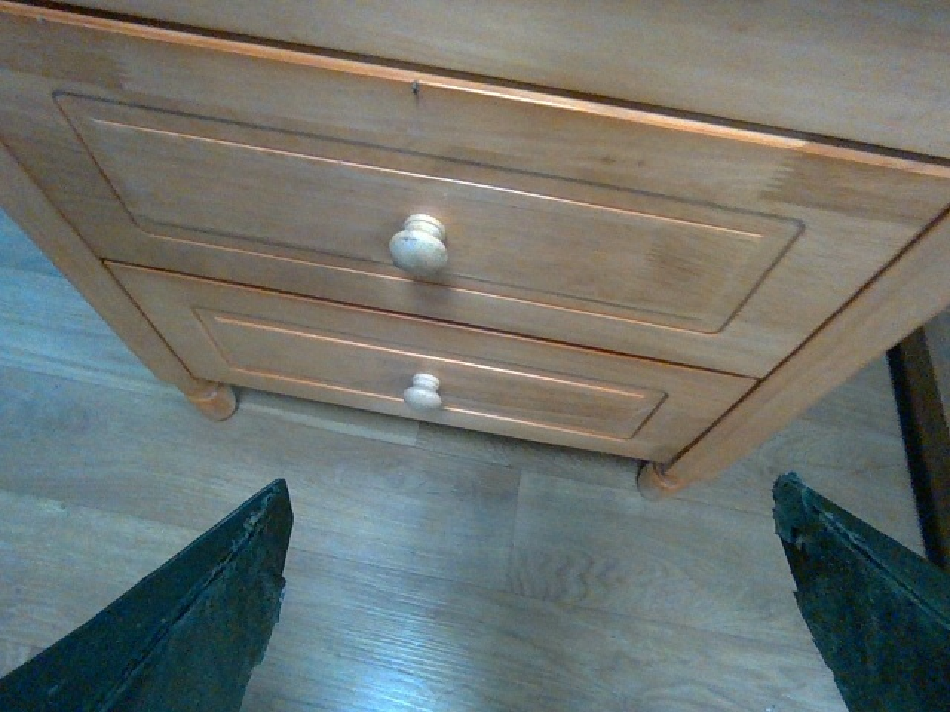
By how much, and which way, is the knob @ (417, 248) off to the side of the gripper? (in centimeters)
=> 3.2cm to the left, roughly.
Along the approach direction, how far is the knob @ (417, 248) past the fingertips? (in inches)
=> About 6.2in along the axis.
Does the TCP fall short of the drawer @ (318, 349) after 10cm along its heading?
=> yes
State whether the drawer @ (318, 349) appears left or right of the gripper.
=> Left, I think.
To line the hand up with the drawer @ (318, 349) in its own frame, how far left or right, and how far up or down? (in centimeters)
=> You'd move 11.0cm to the left and 11.2cm down.
